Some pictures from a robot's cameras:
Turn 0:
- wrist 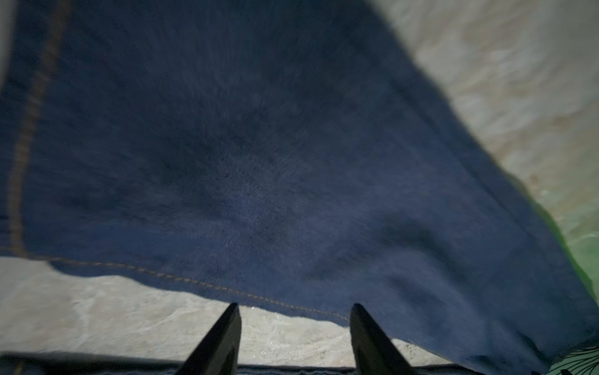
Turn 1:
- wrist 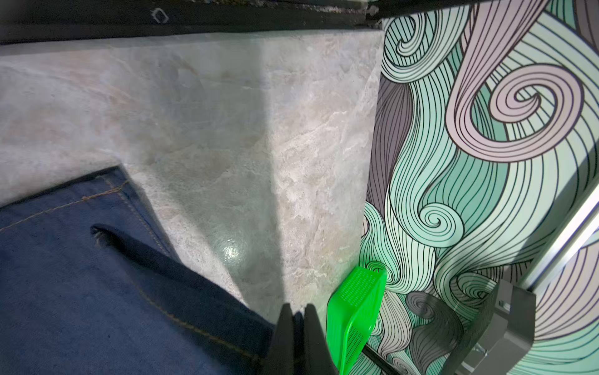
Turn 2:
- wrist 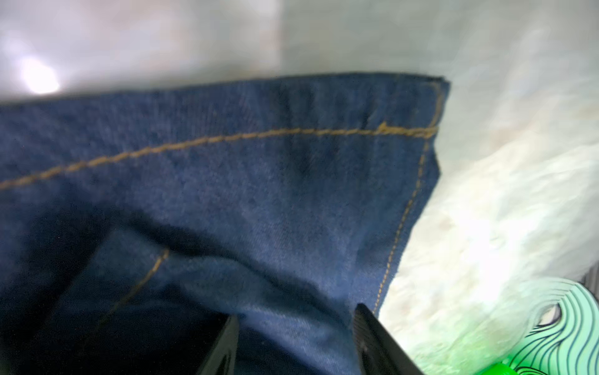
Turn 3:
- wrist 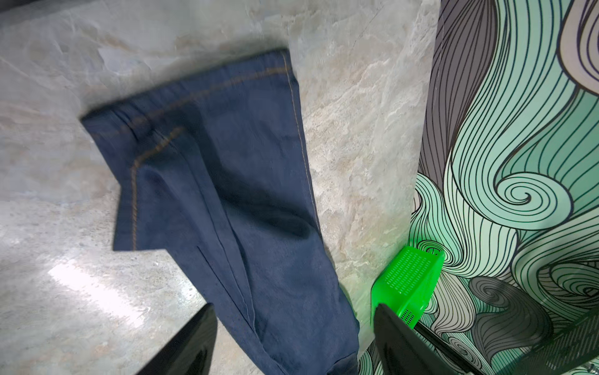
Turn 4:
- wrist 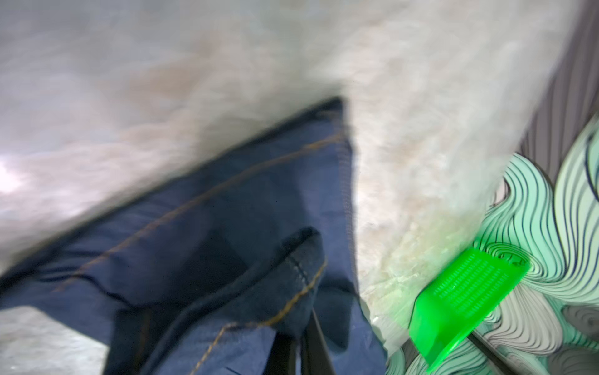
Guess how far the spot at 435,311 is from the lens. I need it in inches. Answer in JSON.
{"result_in": 17.4}
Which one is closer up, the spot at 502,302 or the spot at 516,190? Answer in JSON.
{"result": "spot at 516,190"}
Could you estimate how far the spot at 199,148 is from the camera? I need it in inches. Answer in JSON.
{"result_in": 3.6}
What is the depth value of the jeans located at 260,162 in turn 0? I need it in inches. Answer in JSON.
{"result_in": 3.8}
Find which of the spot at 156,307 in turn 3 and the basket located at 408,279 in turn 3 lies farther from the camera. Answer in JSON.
{"result": "basket located at 408,279 in turn 3"}
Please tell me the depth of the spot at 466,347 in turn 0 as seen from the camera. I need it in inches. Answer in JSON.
{"result_in": 9.8}
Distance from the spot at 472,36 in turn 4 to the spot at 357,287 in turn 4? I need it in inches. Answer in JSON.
{"result_in": 9.5}
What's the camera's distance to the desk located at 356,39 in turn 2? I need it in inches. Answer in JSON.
{"result_in": 2.4}
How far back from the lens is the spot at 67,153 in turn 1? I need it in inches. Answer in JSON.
{"result_in": 6.3}
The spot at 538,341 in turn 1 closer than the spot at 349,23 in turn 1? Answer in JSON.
{"result": false}
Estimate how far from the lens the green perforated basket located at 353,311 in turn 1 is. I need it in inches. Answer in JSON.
{"result_in": 24.2}
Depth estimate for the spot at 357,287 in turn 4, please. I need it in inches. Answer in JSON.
{"result_in": 10.1}
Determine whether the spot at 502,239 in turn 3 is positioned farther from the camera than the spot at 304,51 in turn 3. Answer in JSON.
{"result": true}
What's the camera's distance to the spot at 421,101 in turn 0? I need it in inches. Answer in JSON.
{"result_in": 3.9}
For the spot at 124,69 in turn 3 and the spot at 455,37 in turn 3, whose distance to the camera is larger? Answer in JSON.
{"result": "spot at 455,37 in turn 3"}
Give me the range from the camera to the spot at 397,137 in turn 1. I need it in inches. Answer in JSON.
{"result_in": 21.0}
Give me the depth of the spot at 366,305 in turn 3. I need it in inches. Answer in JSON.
{"result_in": 25.6}
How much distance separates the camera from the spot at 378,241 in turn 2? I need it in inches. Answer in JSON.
{"result_in": 4.1}
